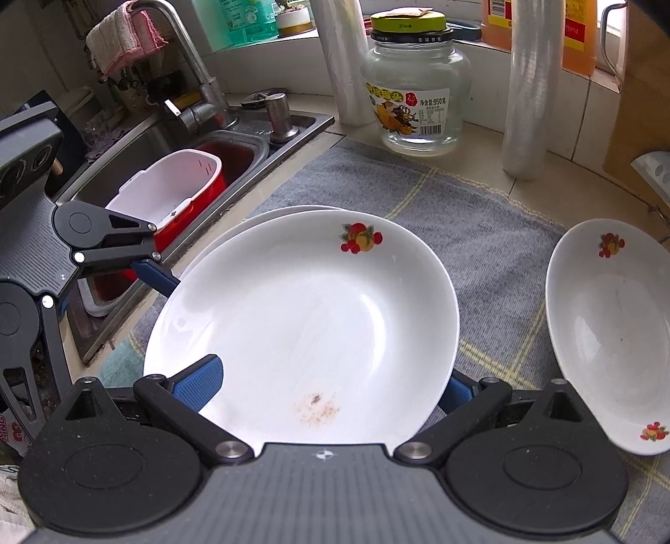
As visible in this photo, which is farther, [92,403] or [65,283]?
[65,283]

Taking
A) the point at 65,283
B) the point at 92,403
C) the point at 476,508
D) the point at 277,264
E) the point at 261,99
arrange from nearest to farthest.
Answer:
the point at 476,508 < the point at 92,403 < the point at 65,283 < the point at 277,264 < the point at 261,99

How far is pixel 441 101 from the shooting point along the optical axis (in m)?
0.242

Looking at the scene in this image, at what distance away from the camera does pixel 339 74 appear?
311mm

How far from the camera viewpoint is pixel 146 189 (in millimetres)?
436

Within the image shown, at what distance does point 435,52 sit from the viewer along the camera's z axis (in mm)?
214

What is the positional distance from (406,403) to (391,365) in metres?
0.026

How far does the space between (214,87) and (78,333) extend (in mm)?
413

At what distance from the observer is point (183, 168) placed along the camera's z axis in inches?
17.31

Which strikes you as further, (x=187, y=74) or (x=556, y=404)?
(x=187, y=74)

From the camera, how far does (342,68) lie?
30.2 cm

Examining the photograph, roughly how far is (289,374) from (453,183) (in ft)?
0.746

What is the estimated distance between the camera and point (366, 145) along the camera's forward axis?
326mm

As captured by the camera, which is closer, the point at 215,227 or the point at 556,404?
the point at 556,404

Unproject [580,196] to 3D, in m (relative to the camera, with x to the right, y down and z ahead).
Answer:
(0.258, -0.090, 0.228)

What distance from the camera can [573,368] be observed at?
15.3 centimetres

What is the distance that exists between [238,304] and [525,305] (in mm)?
196

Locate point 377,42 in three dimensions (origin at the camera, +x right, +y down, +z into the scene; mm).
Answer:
(51, -236, 232)

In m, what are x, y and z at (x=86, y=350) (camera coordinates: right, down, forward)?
(-0.250, 0.068, 0.251)

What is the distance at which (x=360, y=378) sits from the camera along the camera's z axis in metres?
0.147

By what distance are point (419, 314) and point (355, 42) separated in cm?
31.6

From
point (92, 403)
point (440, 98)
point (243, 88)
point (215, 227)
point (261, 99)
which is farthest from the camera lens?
point (243, 88)

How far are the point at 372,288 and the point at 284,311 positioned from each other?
0.053 m
